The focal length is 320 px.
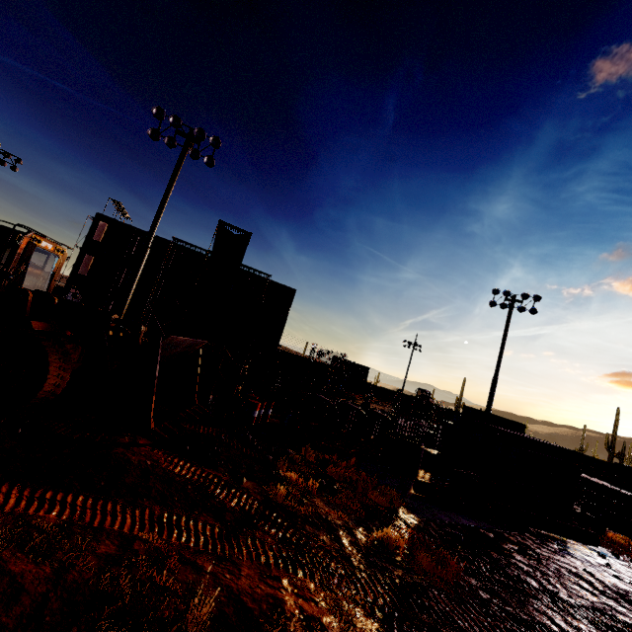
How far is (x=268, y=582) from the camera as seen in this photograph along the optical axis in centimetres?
458

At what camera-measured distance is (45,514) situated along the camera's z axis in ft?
14.8

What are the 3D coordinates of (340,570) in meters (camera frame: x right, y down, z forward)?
(0.41, 4.33, 5.38)

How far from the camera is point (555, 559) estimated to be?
345 inches

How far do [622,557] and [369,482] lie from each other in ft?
30.1

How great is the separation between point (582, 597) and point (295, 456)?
7499 millimetres

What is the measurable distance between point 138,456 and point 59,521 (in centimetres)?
219

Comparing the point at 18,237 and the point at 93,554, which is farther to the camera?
the point at 18,237

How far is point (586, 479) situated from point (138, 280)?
56.5m

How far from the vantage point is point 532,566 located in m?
7.97

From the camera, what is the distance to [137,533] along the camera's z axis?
4.77m

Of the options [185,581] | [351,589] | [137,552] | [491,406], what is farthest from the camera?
[491,406]

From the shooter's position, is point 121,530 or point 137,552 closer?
point 137,552

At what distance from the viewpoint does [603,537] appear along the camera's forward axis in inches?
479

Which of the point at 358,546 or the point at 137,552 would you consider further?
the point at 358,546

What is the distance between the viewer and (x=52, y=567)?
369cm

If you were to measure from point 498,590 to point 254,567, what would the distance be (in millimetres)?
5181

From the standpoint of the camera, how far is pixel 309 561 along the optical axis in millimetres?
5410

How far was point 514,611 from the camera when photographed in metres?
5.73

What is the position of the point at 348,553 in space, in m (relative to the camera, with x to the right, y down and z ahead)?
(0.61, 4.52, 6.01)

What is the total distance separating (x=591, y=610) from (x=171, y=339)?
1098 cm

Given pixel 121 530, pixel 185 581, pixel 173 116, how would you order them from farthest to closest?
pixel 173 116
pixel 121 530
pixel 185 581

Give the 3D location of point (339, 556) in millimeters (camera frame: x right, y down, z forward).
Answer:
(426, 4414, 5801)
